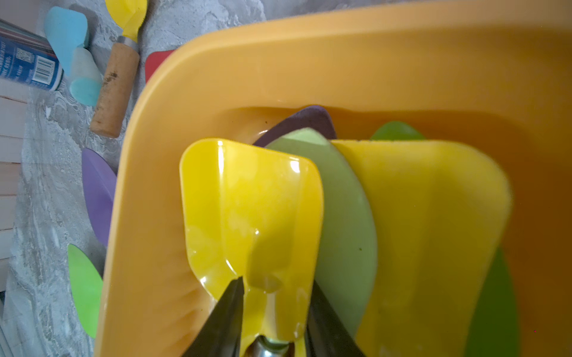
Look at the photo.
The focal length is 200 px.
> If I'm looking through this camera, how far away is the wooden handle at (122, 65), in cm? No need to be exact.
~18 cm
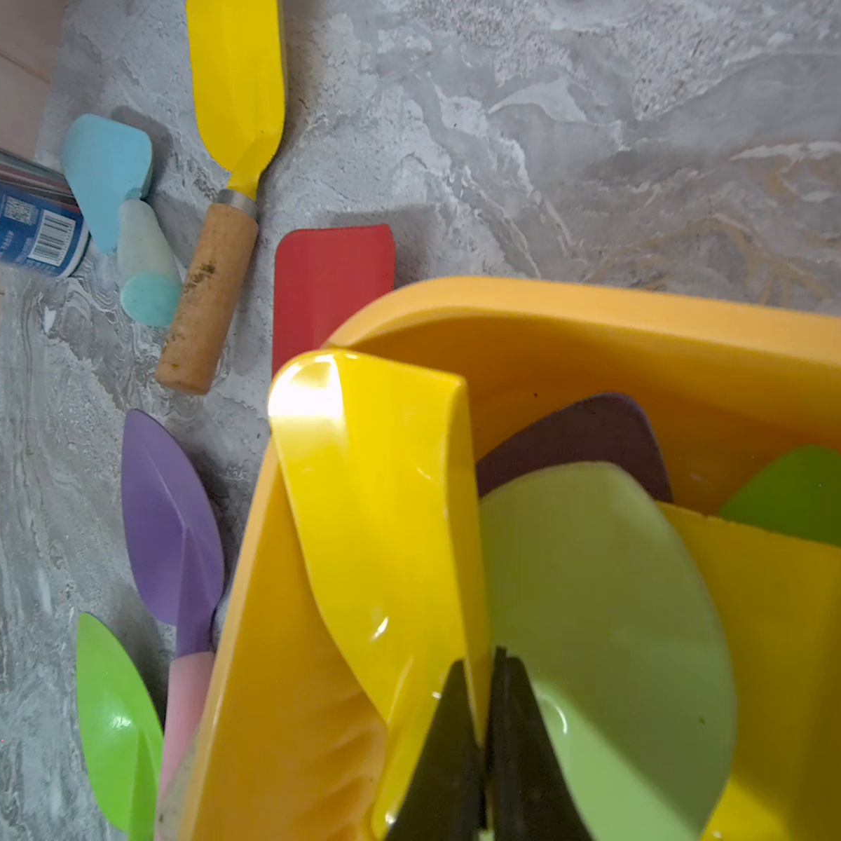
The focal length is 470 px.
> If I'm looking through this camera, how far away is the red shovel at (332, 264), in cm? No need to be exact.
~18 cm
